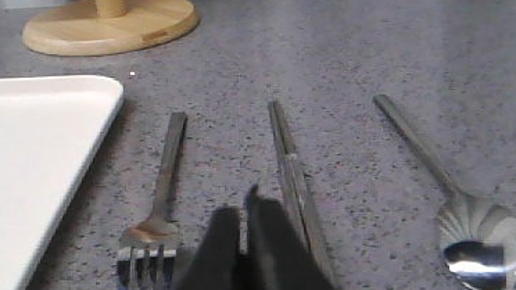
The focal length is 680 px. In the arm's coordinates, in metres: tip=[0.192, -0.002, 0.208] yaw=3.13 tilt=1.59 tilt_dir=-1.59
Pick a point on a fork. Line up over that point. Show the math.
Fork: at (149, 243)
Where the gripper would land: below the image
Gap right in the image ≈ -0.044 m
Gap up in the image ≈ 0.128 m
Image right, in the arm's axes = (cos(yaw), sin(yaw)) = (cos(3.13), sin(3.13)) = (-1.000, 0.012)
Image up, in the arm's axes = (-sin(yaw), cos(yaw)) = (-0.012, -1.000)
Move = gap right × image right + gap up × image up = -0.044 × (-1.000, 0.012) + 0.128 × (-0.012, -1.000) = (0.042, -0.129) m
Goal = tip + move = (0.192, -0.002) + (0.042, -0.129) = (0.234, -0.131) m
Distance to move = √(0.042² + (-0.129)²) = 0.136 m
Lined up to begin with (within 0.02 m)? 0.136 ≥ 0.02, so no
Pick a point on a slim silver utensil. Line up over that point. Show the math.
Slim silver utensil: at (303, 214)
Where the gripper would land: below the image
Gap right in the image ≈ 0.018 m
Gap up in the image ≈ 0.168 m
Image right, in the arm's axes = (cos(yaw), sin(yaw)) = (cos(3.13), sin(3.13)) = (-1.000, 0.012)
Image up, in the arm's axes = (-sin(yaw), cos(yaw)) = (-0.012, -1.000)
Move = gap right × image right + gap up × image up = 0.018 × (-1.000, 0.012) + 0.168 × (-0.012, -1.000) = (-0.020, -0.168) m
Goal = tip + move = (0.192, -0.002) + (-0.020, -0.168) = (0.172, -0.170) m
Distance to move = √((-0.020)² + (-0.168)²) = 0.169 m
Lined up to begin with (within 0.02 m)? 0.169 ≥ 0.02, so no
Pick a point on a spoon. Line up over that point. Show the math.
Spoon: at (487, 249)
Where the gripper would land: below the image
Gap right in the image ≈ 0.086 m
Gap up in the image ≈ 0.130 m
Image right, in the arm's axes = (cos(yaw), sin(yaw)) = (cos(3.13), sin(3.13)) = (-1.000, 0.012)
Image up, in the arm's axes = (-sin(yaw), cos(yaw)) = (-0.012, -1.000)
Move = gap right × image right + gap up × image up = 0.086 × (-1.000, 0.012) + 0.130 × (-0.012, -1.000) = (-0.088, -0.129) m
Goal = tip + move = (0.192, -0.002) + (-0.088, -0.129) = (0.104, -0.131) m
Distance to move = √((-0.088)² + (-0.129)²) = 0.156 m
Lined up to begin with (within 0.02 m)? 0.156 ≥ 0.02, so no
